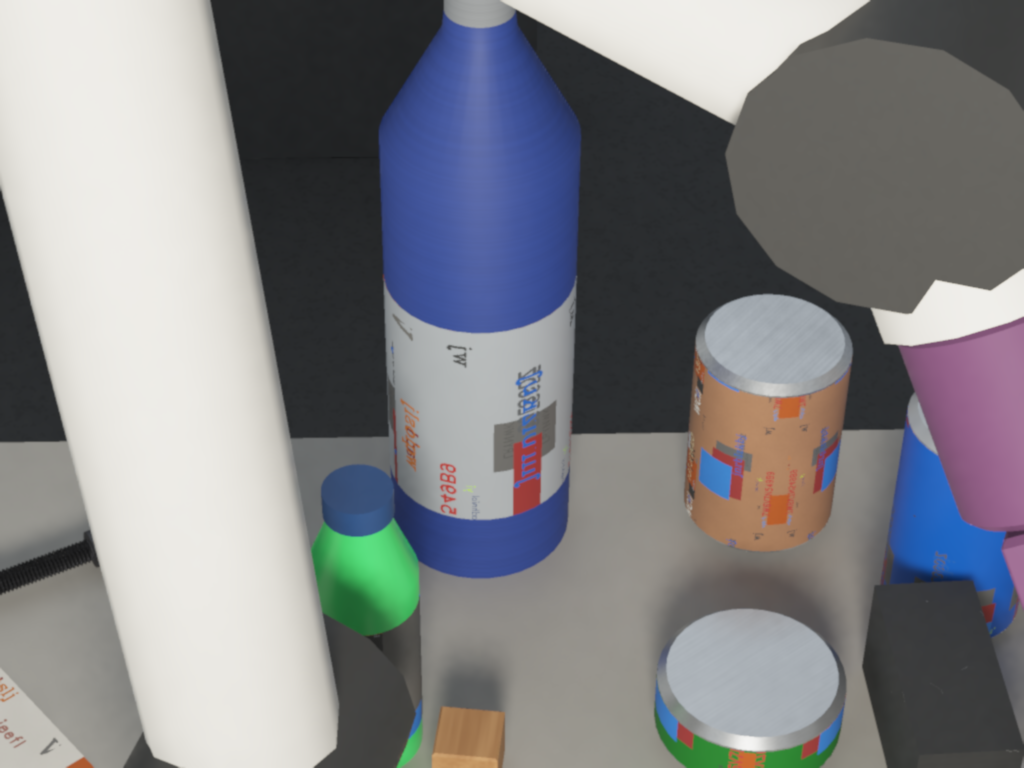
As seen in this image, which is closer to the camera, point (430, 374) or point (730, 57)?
point (730, 57)

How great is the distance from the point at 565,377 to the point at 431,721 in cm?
17.0

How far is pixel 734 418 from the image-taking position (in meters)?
1.109

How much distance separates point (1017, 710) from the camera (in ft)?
3.572

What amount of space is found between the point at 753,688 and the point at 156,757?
0.973 feet

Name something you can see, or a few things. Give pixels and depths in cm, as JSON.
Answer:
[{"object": "block", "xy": [469, 739], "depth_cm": 103.6}]

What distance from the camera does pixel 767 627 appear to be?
1.079 m

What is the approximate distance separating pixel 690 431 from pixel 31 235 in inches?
19.52

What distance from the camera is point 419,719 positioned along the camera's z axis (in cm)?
105.7

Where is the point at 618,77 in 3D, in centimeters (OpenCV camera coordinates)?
(12.8, -36.9, 285.2)

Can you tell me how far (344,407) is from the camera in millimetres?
2396

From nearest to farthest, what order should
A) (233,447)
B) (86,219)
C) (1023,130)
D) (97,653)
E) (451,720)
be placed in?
(1023,130)
(86,219)
(233,447)
(451,720)
(97,653)

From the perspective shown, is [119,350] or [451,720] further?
[451,720]

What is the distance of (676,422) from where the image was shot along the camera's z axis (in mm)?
2383

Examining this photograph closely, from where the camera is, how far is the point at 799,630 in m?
1.078

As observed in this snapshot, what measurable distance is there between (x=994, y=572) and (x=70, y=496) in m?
0.457

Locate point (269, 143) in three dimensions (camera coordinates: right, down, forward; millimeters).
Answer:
(-277, -275, 2701)

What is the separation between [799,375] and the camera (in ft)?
3.600
